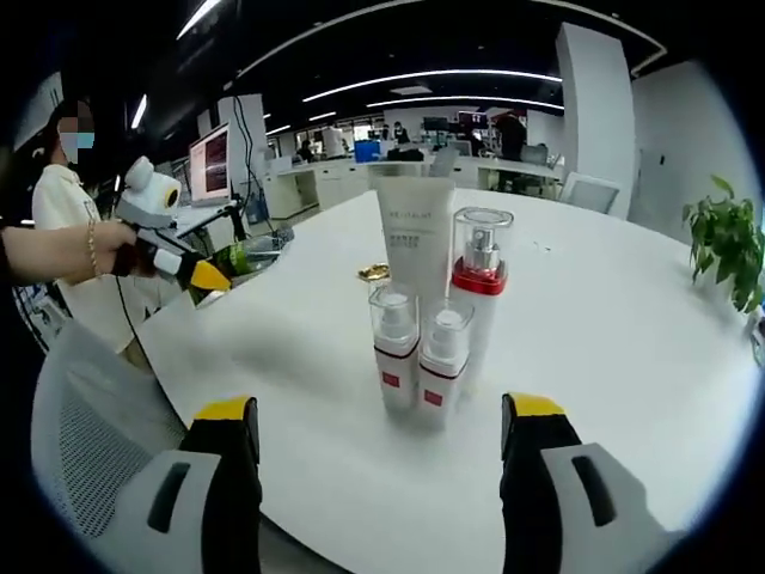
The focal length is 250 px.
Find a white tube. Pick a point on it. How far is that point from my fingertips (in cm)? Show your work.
Where the fingertips would meet: at (400, 391), depth ≈ 12.8 cm
White tube: at (415, 203), depth ≈ 16.9 cm
Ahead = object depth - fingertip depth = 16.9 - 12.8 = 4.1 cm
Right of the fingertips ≈ 1.4 cm
Down from the fingertips ≈ -11.4 cm
Distance = sqrt(ahead^2 + right^2 + down^2) = sqrt(4.1^2 + 1.4^2 + (-11.4)^2) = 12.2 cm
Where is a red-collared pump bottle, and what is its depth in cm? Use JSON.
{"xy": [395, 299], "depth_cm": 16.2}
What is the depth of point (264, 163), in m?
3.23
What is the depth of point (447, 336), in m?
0.14
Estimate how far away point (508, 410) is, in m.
0.09
